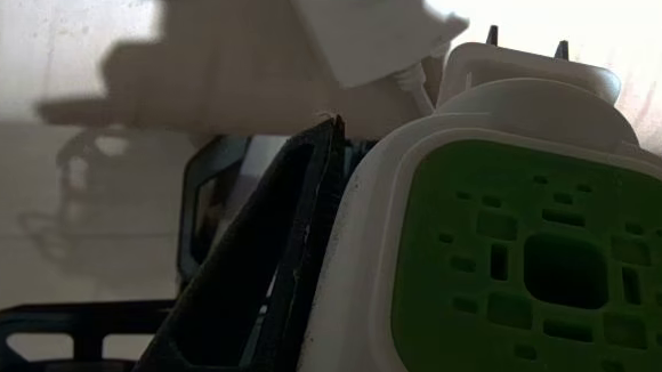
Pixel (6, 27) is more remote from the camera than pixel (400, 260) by 17.7 cm.
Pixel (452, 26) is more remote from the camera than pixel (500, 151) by 18.1 cm.
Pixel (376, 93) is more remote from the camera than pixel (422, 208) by 19.5 cm.
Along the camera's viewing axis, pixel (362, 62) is 25.0 cm out.
